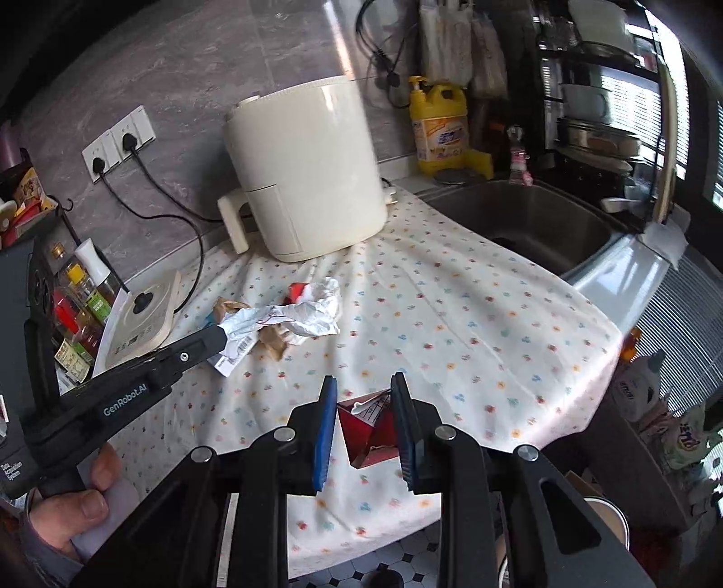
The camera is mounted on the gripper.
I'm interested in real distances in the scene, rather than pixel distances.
- distance between the spot at pixel 214,253 and the spot at pixel 194,322: 18.6 cm
- camera-to-spot at pixel 214,253 distance: 50.4 cm
- distance camera to the spot at pixel 435,496: 16.8 cm
- the spot at pixel 242,463 z distance from camera: 6.4 cm
- the spot at pixel 327,200 distance to camera: 35.5 cm
- the spot at pixel 194,322 camera distance: 38.1 cm
- estimated depth of the spot at pixel 163,290: 43.9 cm
- the spot at pixel 340,234 observed depth: 39.4 cm
